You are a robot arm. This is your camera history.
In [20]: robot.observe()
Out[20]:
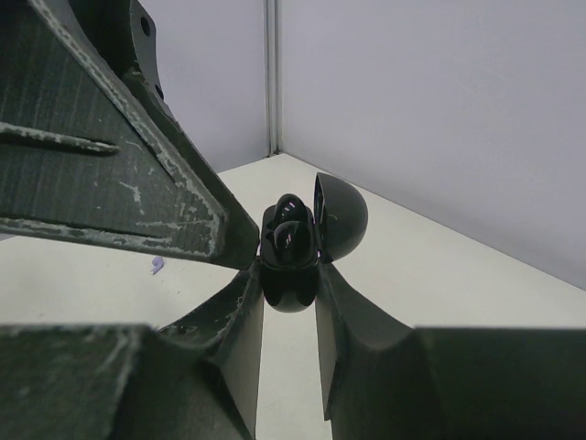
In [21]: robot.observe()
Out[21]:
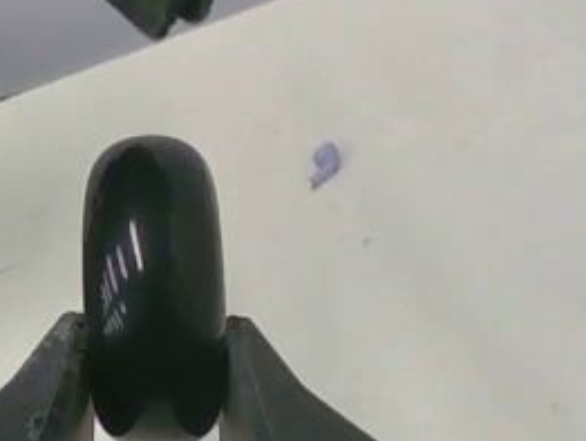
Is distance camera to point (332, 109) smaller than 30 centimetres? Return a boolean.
false
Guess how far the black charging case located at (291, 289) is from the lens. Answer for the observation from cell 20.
12.4 centimetres
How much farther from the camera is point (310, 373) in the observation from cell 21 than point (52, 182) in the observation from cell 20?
32.5 centimetres
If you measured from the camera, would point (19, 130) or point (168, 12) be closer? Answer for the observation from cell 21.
point (168, 12)
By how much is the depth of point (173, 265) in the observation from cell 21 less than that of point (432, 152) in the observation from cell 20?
50.0 centimetres
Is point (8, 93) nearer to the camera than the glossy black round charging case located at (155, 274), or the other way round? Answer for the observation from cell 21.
the glossy black round charging case located at (155, 274)
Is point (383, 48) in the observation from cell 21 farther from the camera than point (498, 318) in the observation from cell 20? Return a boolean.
true
